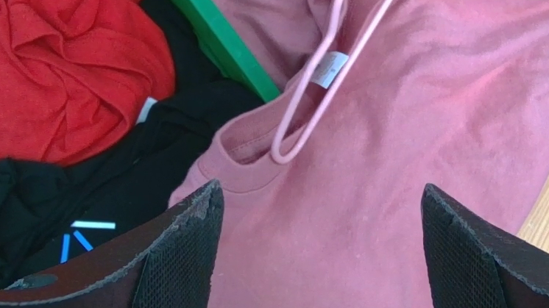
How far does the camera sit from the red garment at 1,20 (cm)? 29.4
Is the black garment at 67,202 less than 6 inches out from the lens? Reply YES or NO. NO
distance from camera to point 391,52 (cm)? 32.8
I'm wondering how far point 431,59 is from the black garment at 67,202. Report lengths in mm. 252
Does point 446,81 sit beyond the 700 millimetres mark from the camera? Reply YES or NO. NO
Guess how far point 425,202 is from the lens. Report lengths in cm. 14.1
